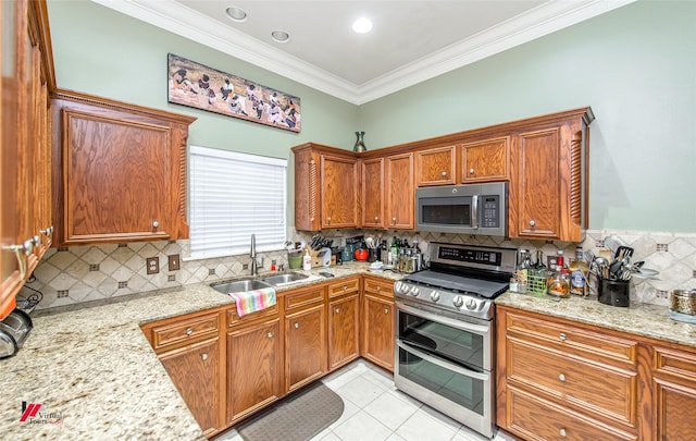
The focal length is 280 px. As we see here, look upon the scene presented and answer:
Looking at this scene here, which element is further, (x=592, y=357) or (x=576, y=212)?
(x=576, y=212)

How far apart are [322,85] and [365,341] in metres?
3.01

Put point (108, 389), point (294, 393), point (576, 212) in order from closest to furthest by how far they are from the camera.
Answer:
1. point (108, 389)
2. point (576, 212)
3. point (294, 393)

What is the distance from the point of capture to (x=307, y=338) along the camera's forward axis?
8.43 ft

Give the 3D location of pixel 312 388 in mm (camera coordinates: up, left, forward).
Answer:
(-1550, 327, 2621)

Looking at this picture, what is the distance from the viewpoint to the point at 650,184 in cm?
199

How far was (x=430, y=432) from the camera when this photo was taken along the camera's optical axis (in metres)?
2.12

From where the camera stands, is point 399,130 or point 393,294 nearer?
point 393,294

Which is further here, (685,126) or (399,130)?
(399,130)

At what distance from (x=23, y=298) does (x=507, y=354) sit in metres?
3.21

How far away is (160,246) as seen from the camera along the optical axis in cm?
230

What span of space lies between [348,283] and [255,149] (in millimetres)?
1664

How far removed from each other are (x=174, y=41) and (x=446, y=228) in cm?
284

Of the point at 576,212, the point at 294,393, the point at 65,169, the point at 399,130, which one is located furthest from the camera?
the point at 399,130

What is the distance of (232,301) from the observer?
206 cm

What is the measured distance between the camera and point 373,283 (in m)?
2.91

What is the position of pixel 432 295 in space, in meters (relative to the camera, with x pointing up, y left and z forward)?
(-0.61, -0.68, 2.30)

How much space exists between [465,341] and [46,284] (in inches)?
115

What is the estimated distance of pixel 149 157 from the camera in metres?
1.95

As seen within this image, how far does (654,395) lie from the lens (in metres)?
1.52

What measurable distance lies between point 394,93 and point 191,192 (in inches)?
103

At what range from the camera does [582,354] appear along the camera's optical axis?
173cm

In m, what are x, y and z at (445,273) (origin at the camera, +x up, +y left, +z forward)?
(-0.53, -0.96, 2.79)
